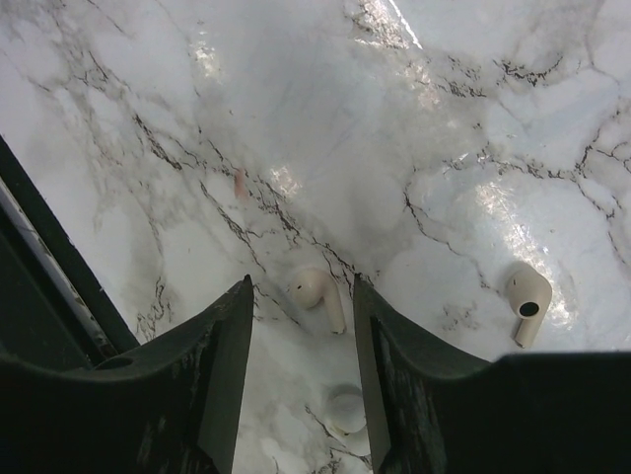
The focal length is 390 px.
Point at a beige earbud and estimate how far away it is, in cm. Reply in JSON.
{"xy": [314, 285], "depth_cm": 16.6}
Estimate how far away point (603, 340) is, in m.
0.15
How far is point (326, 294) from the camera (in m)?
0.17
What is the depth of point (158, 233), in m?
0.18
